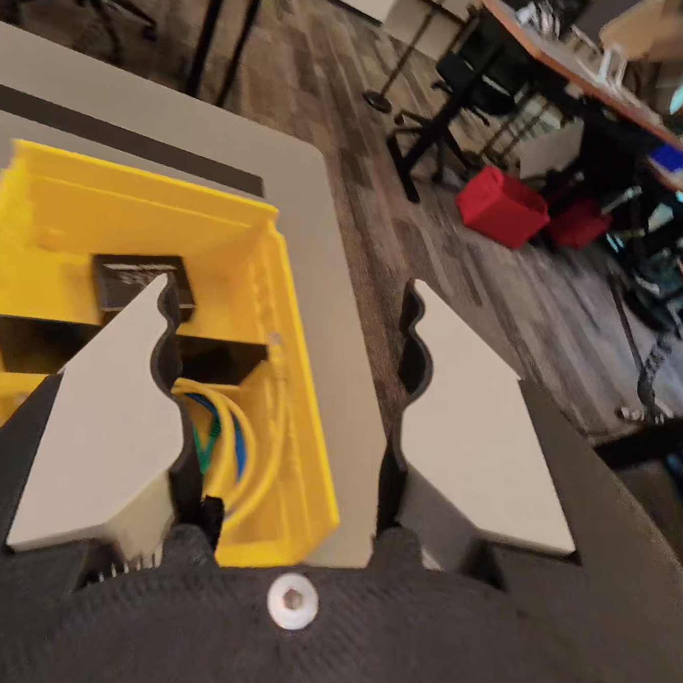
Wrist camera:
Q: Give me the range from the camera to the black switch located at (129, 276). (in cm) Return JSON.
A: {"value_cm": 34.0}
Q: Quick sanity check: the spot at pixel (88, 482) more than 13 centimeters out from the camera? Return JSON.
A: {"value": false}
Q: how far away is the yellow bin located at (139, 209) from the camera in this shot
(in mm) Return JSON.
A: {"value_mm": 340}
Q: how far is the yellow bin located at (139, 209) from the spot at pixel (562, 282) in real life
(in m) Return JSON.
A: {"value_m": 2.938}
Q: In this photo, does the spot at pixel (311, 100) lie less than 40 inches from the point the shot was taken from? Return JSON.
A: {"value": false}
